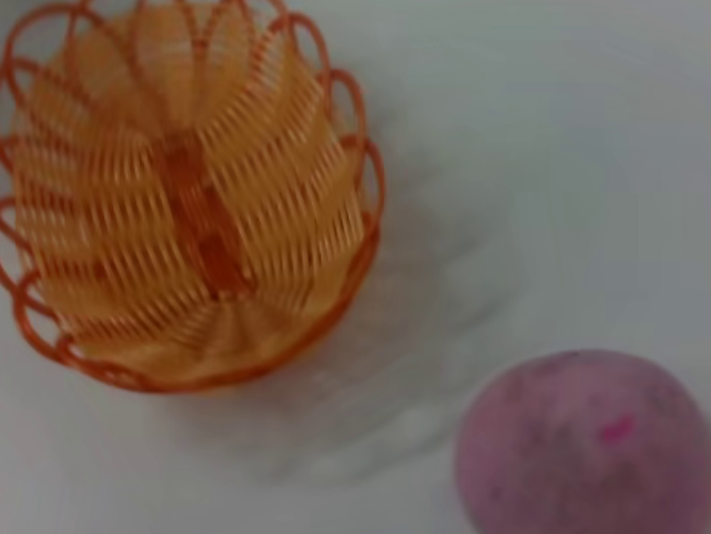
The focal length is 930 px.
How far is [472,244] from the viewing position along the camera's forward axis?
31.2cm

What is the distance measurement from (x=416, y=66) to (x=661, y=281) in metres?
0.122

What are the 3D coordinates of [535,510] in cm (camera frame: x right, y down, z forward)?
(4.3, 5.9, 22.7)

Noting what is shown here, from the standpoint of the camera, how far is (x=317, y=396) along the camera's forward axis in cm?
29.2

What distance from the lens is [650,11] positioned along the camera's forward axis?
350 millimetres

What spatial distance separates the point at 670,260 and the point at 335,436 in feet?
0.392

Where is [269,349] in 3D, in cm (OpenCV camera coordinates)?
(-2.6, 2.5, 27.6)

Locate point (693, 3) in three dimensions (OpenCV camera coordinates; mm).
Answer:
(124, -97, 349)

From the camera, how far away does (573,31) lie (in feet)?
1.152

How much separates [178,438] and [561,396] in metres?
0.123

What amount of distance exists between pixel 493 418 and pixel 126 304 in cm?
12.7

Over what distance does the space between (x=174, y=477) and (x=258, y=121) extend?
0.424 feet

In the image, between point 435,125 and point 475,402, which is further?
point 435,125

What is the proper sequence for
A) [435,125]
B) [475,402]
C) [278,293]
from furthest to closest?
[435,125] → [278,293] → [475,402]

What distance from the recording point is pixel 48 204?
1.021 feet

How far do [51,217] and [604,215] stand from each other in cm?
18.4

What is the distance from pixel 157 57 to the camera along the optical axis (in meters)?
0.349

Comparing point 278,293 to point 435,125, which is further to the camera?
point 435,125

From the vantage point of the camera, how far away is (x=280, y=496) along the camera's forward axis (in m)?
0.278

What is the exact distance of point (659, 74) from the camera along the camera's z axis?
33.6 centimetres

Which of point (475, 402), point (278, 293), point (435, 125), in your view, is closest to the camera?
point (475, 402)

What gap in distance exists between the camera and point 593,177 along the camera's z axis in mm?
319

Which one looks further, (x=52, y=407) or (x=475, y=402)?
(x=52, y=407)
